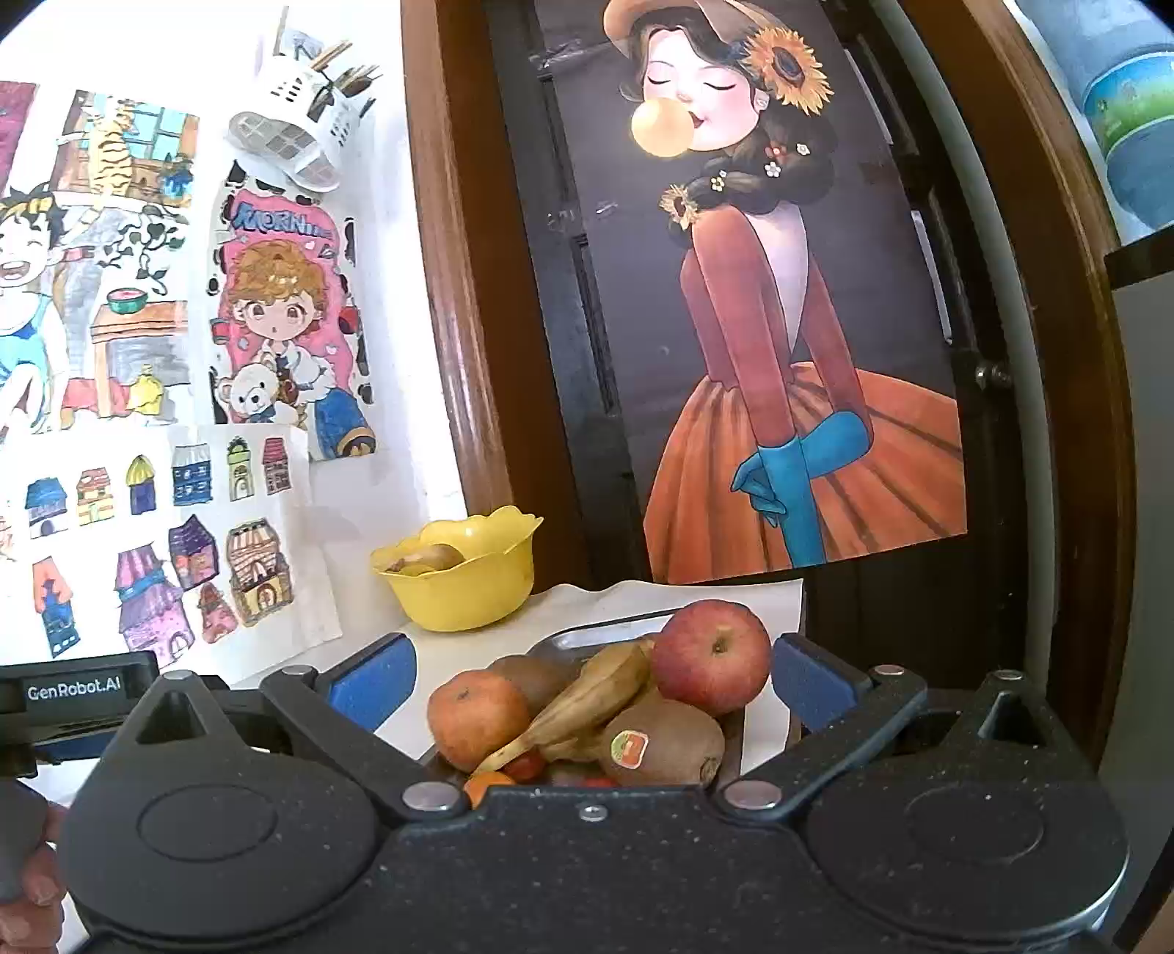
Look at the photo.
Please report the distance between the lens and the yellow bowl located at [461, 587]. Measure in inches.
23.3 inches
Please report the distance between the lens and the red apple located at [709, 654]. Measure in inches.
11.5 inches
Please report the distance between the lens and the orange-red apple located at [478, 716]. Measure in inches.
12.5 inches
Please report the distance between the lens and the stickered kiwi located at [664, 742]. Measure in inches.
10.0 inches
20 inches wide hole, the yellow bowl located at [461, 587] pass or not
Yes
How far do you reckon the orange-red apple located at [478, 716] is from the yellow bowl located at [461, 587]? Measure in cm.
28.8 centimetres
